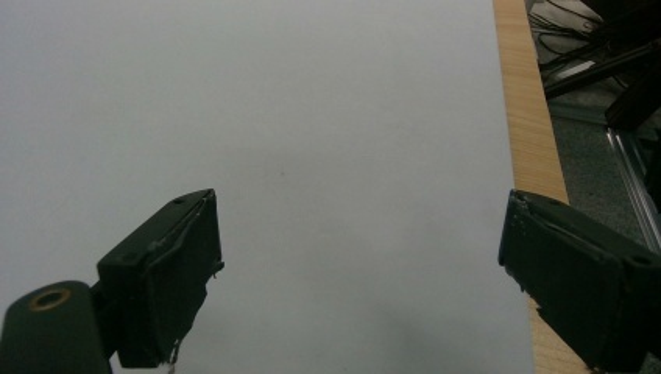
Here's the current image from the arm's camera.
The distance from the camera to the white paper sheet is 0.180m.
